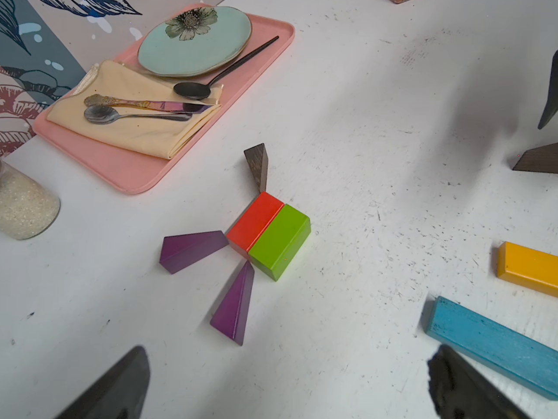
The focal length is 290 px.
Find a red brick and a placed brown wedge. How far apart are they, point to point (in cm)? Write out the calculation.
Red brick: pixel (254, 220), depth ≈ 29.1 cm
Placed brown wedge: pixel (257, 167), depth ≈ 32.7 cm
Difference across the image ≈ 5.1 cm
Depth difference = 32.7 - 29.1 = 3.6 cm
Straight-line distance = √(difference across the image² + depth difference²) = √(5.1² + 3.6²) = 6.2 cm
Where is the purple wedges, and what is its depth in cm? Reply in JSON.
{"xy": [191, 249], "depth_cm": 28.8}
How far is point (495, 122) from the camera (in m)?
0.359
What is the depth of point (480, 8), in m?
0.495
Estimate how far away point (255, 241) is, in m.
0.279
